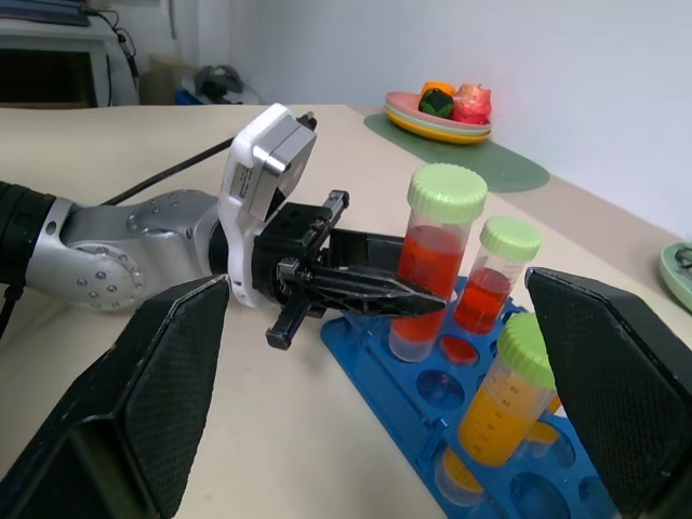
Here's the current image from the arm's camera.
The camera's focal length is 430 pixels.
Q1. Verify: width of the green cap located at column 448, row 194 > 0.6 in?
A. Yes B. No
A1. A. Yes

